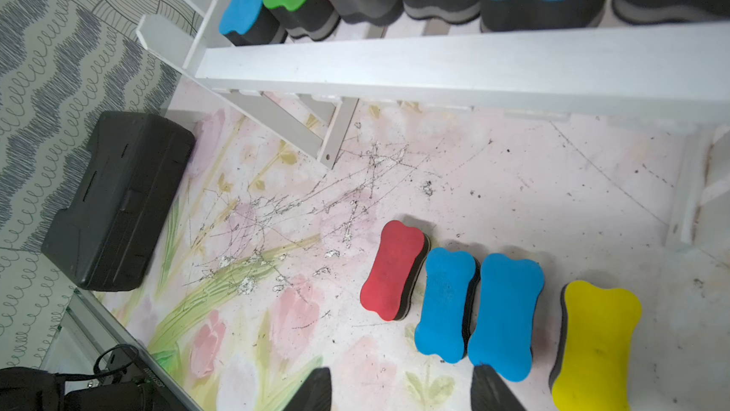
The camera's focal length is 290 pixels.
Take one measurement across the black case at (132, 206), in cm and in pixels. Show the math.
Real size ≈ 14.0 cm
Edges: (79, 184), (165, 220)
Apparent size = √((165 − 79)² + (220 − 184)²) = 93 px
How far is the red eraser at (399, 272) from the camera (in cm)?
24.0
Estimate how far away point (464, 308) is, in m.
0.20
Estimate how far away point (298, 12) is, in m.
0.13
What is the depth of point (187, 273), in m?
0.37
